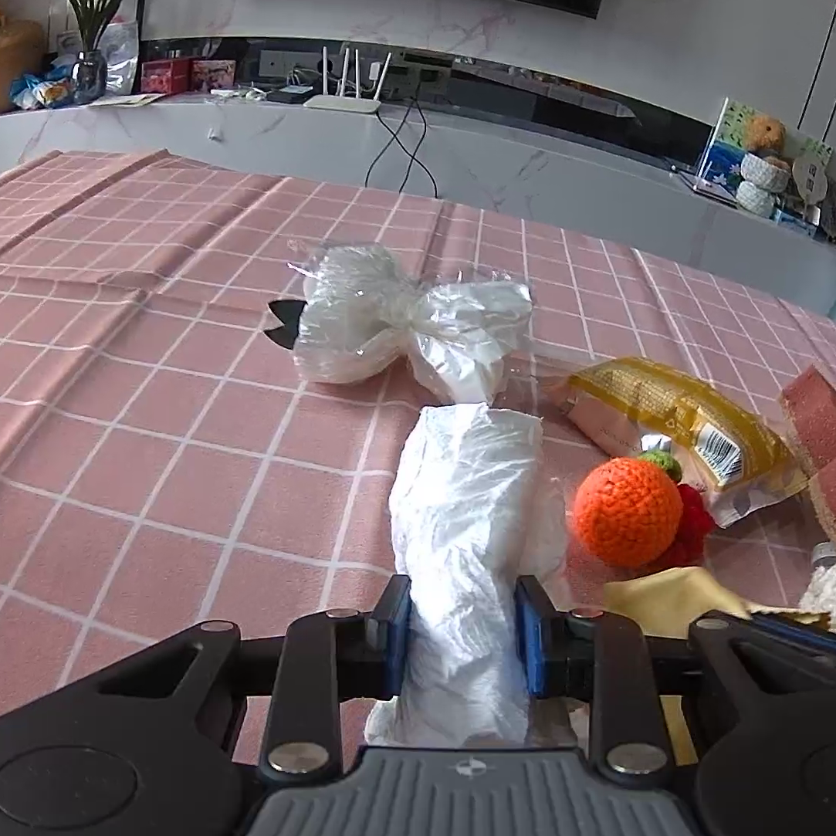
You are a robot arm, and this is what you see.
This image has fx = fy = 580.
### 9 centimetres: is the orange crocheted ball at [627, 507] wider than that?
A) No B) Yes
A

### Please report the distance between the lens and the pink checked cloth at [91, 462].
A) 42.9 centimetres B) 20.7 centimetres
B

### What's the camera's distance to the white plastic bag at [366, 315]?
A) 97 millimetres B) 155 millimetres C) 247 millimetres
C

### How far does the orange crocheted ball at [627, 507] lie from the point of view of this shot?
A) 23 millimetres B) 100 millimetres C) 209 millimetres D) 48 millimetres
C

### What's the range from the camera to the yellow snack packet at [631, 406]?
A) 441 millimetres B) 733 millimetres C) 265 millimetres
C

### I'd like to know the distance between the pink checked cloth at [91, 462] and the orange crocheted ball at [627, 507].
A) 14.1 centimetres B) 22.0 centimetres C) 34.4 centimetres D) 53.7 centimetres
B

